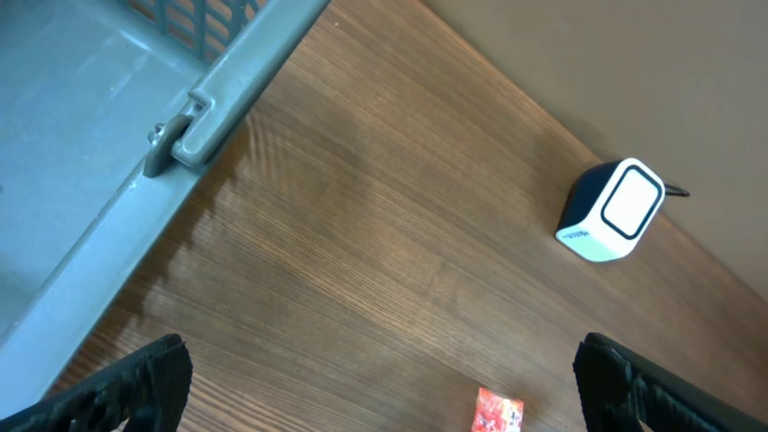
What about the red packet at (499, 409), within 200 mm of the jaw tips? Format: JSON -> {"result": false}
